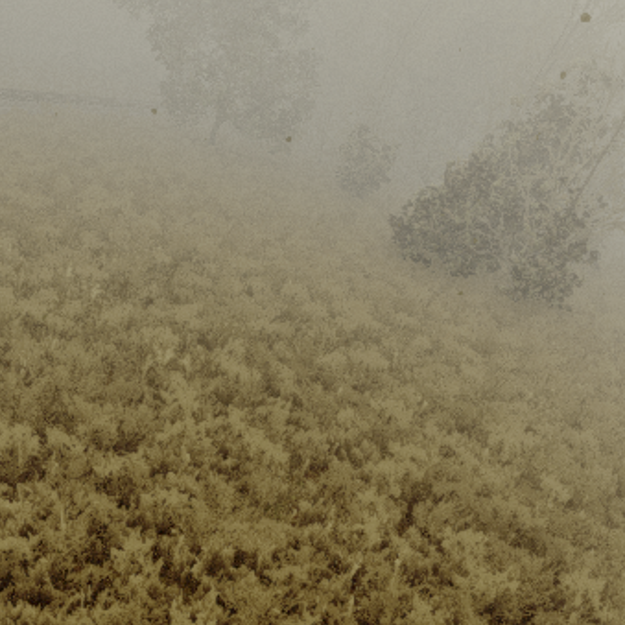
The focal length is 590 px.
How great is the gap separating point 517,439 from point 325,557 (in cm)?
456

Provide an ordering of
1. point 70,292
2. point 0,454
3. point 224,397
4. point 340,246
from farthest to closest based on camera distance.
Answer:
point 340,246, point 70,292, point 224,397, point 0,454

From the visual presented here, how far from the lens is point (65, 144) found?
2390 centimetres

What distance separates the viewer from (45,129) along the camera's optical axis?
25.7 m

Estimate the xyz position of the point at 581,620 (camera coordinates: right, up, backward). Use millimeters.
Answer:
(2808, -3231, -5960)

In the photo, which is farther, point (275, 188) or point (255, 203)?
point (275, 188)

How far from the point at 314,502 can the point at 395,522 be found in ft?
3.34

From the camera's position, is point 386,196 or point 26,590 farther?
point 386,196

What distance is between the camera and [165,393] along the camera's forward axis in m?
7.73

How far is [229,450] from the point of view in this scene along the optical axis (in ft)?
24.1

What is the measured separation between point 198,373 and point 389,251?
13.2m

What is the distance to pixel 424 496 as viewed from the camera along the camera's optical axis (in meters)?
7.39

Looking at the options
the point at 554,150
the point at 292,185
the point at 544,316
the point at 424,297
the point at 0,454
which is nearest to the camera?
the point at 0,454

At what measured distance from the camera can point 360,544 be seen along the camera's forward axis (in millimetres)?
6244

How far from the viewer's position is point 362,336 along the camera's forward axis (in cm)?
1269

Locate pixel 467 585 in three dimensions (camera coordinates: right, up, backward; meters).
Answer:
(1.59, -2.82, -5.85)

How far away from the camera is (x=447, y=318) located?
50.3 ft

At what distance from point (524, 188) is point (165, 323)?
13666 mm

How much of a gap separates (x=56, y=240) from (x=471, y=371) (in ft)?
28.6

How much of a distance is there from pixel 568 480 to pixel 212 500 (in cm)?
554

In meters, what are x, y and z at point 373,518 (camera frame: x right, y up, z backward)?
(0.66, -2.27, -6.25)

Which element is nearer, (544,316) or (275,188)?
(544,316)
